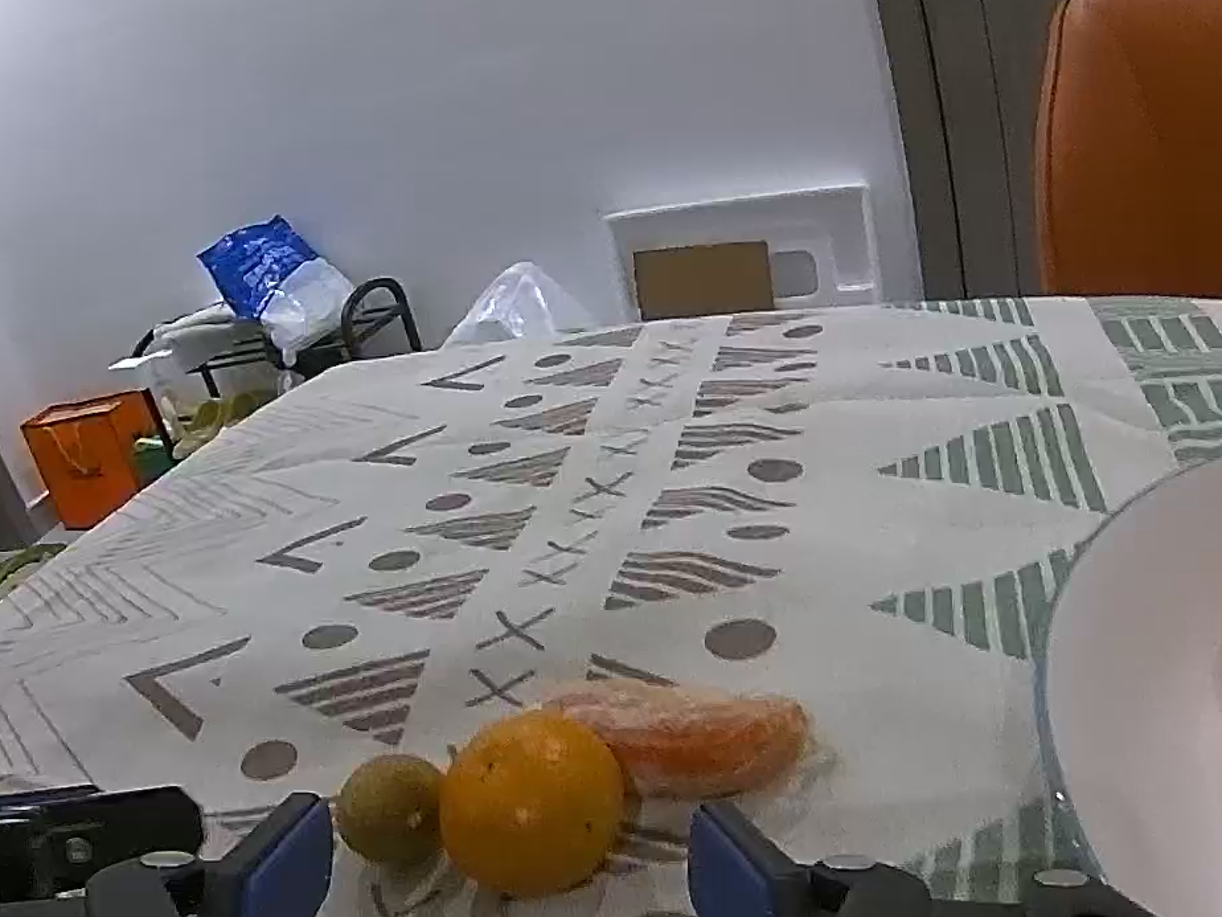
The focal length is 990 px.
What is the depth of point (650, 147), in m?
1.595
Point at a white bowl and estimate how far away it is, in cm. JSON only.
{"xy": [1140, 577], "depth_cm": 18.6}
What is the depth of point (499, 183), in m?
1.745
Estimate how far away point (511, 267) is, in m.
1.832
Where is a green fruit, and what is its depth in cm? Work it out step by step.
Pixel: (389, 810)
Opposite edges: (383, 867), (390, 754)
Span in pixels = sqrt((390 - 383)^2 + (867 - 754)^2) = 113 px
Physical span ≈ 2.6 cm
Distance from the camera = focal length * physical span / span in pixels = 990 * 2.6 / 113 = 22.8 cm
